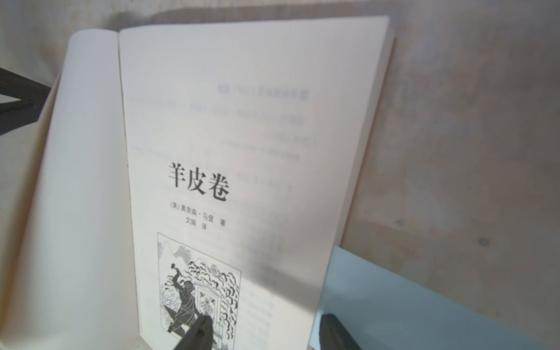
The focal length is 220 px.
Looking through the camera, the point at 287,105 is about 0.088 m away.
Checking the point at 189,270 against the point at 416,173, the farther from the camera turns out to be the point at 189,270.
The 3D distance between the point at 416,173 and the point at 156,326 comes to 0.195 m.
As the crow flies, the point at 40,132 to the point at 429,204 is 0.211 m.
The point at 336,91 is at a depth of 0.081 m.
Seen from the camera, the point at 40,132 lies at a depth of 0.126 m.
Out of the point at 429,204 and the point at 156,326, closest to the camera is the point at 429,204.
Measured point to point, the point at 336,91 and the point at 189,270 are 0.122 m apart.
